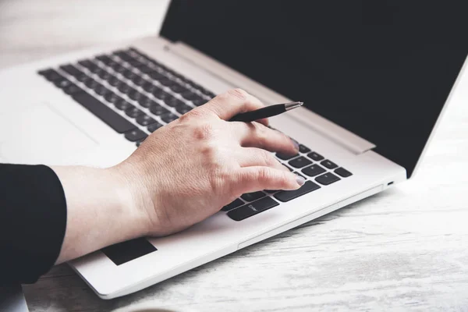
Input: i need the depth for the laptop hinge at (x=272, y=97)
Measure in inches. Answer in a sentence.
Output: In this image, the depth of the laptop hinge at (x=272, y=97) is roughly 32.7 inches.
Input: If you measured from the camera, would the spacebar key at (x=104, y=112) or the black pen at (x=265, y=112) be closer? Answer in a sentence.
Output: Measured from the camera, the closer of the spacebar key at (x=104, y=112) and the black pen at (x=265, y=112) is the black pen.
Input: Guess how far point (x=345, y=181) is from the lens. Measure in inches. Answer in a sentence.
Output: Point (x=345, y=181) is at a depth of 27.3 inches.
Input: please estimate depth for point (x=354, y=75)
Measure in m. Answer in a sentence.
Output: The camera sees point (x=354, y=75) at a depth of 0.765 metres.
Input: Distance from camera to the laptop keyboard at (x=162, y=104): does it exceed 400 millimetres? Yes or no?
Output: Yes.
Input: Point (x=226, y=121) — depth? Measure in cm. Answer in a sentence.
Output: Point (x=226, y=121) lies at roughly 68.8 centimetres from the camera.
